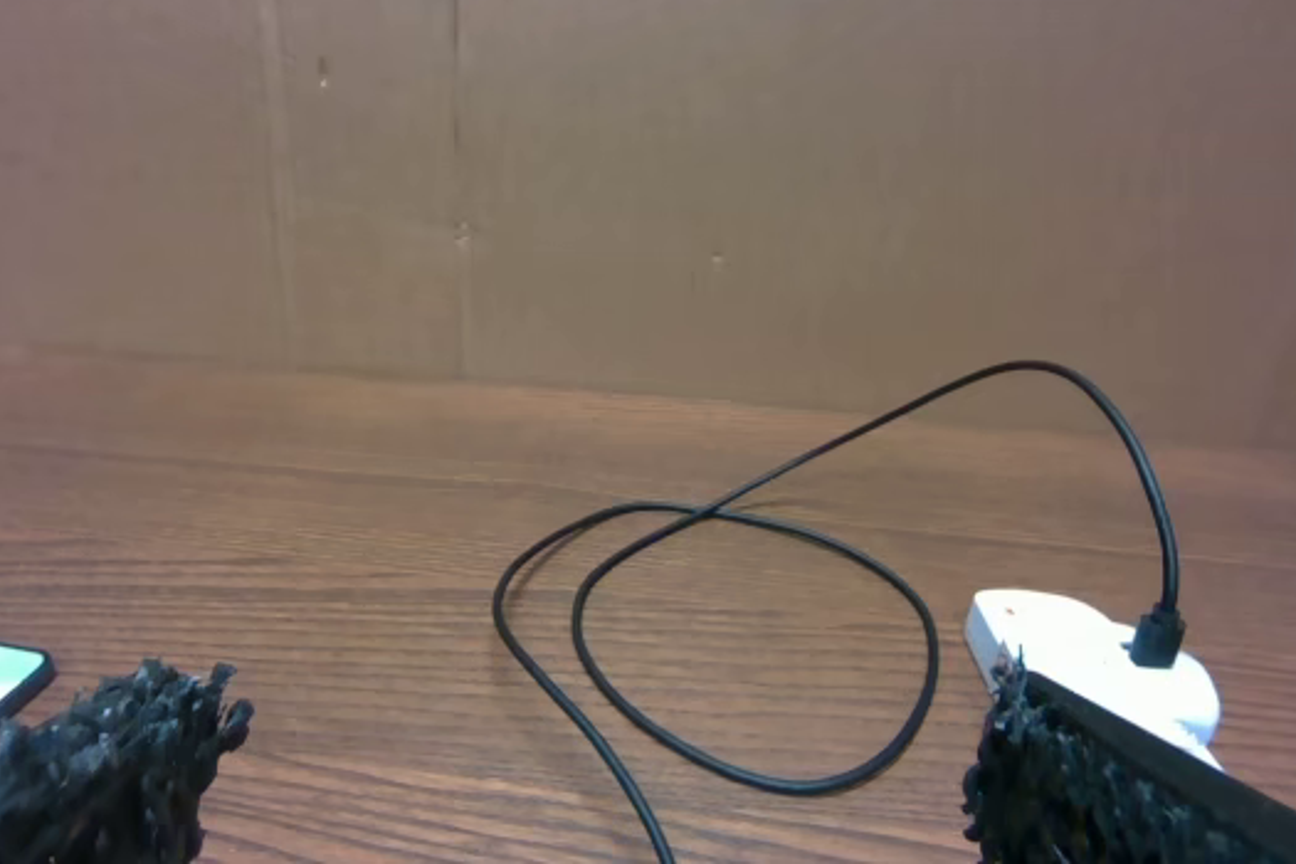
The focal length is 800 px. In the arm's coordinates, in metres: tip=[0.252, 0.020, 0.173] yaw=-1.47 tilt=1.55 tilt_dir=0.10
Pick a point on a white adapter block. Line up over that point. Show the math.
White adapter block: pixel (1168, 714)
Where the gripper would land: below the picture
Gap right in the picture: about 0.206 m
Gap up in the picture: about 0.137 m
Picture right, in the arm's axes = (cos(yaw), sin(yaw)) = (cos(-1.47), sin(-1.47)) = (0.101, -0.995)
Picture up, in the arm's axes = (-sin(yaw), cos(yaw)) = (0.995, 0.101)
Move = gap right * picture right + gap up * picture up = 0.206 * (0.101, -0.995) + 0.137 * (0.995, 0.101) = (0.157, -0.191) m
Target = tip + move = (0.252, 0.020) + (0.157, -0.191) = (0.409, -0.171) m
Distance to move = sqrt(0.157^2 + (-0.191)^2) = 0.247 m
Lined up already (within 0.02 m)? 0.247 >= 0.02, so no
